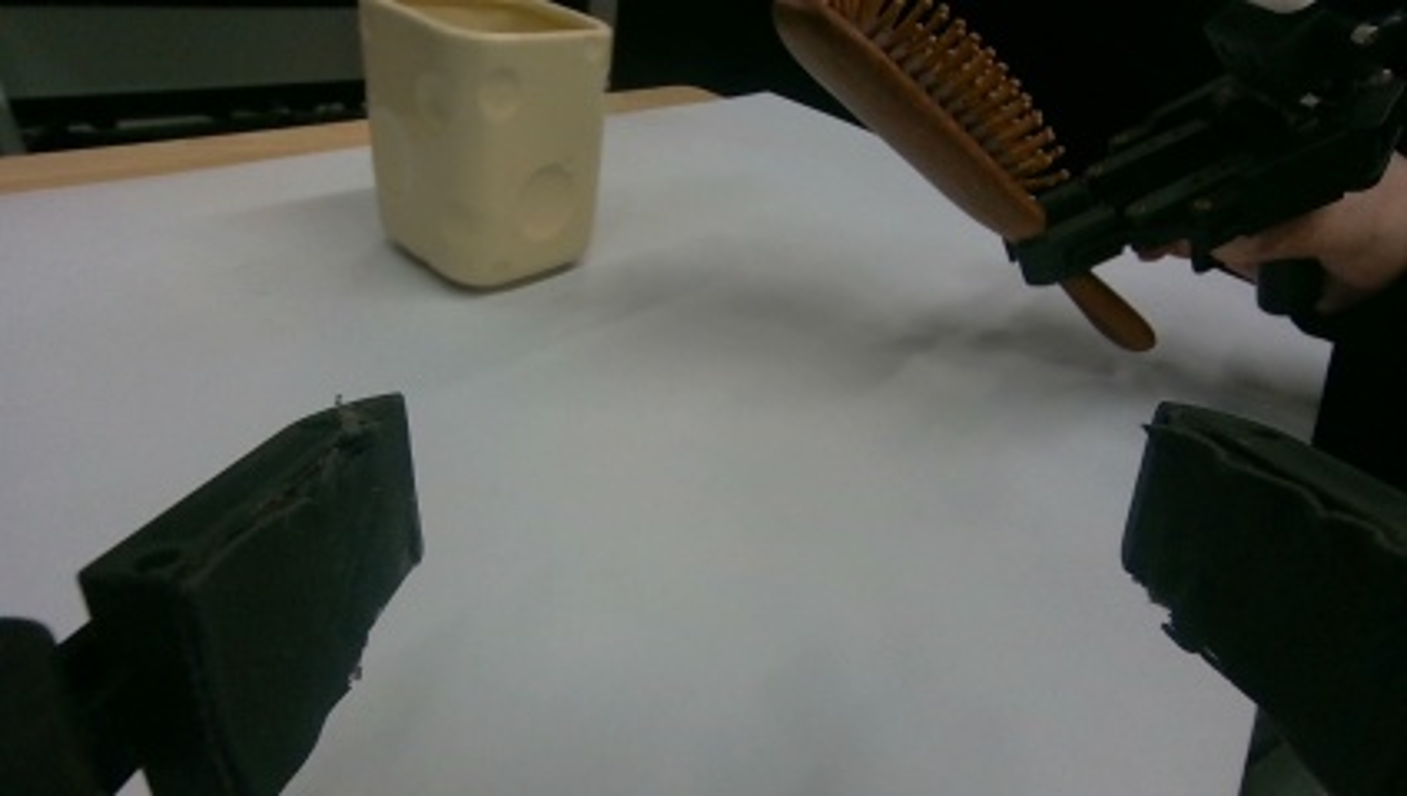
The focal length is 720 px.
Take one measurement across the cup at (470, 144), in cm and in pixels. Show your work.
Physical span ≈ 9.8 cm
Endpoints: (373, 144), (598, 144)
Span in the image = 598 − 373 = 225 px
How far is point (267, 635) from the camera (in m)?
0.063
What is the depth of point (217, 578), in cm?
5.7
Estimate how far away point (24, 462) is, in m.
0.211
